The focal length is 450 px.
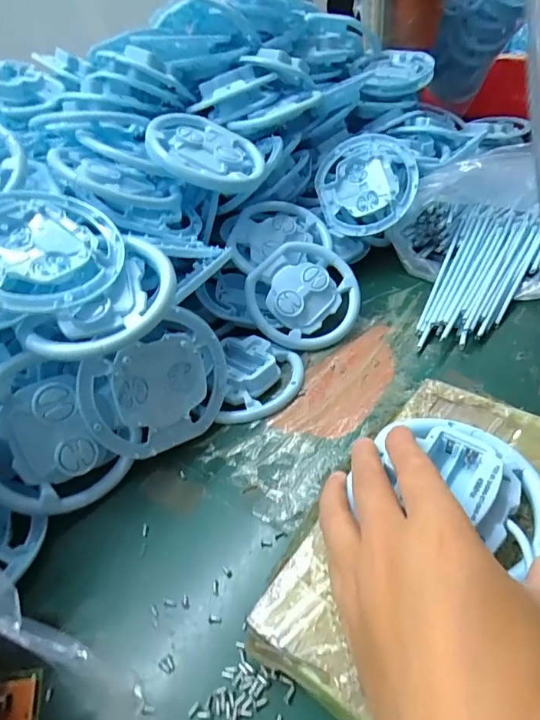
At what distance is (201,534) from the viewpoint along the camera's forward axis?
275mm

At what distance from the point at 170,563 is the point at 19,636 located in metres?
0.085

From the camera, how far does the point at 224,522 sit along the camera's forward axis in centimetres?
27.9

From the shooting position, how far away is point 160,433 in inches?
12.43

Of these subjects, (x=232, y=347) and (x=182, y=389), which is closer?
(x=182, y=389)

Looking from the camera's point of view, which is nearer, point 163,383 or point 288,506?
point 288,506

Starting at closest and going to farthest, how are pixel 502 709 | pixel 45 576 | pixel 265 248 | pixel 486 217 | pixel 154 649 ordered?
pixel 502 709
pixel 154 649
pixel 45 576
pixel 265 248
pixel 486 217

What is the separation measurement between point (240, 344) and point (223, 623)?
220 mm

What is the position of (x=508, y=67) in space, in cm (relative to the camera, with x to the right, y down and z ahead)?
(39.2, -48.0, 74.4)

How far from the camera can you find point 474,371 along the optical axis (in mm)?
357

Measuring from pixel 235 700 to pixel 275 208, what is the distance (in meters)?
0.406

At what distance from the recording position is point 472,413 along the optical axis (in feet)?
0.966

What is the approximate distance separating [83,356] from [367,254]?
1.134 ft

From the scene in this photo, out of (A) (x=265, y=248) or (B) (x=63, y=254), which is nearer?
(B) (x=63, y=254)

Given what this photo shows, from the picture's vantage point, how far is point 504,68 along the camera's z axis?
0.747 metres

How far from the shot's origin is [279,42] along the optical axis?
1.671ft

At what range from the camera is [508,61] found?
2.412 feet

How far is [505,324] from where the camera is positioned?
0.397 metres

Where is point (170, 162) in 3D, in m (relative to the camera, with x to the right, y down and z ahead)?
(-0.080, -0.160, 0.369)

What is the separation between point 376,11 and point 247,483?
2.078ft

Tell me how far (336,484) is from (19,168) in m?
0.312

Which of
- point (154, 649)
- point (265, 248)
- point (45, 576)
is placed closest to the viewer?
point (154, 649)

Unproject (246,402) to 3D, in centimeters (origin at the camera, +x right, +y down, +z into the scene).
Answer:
(-1.8, 3.3, 34.8)
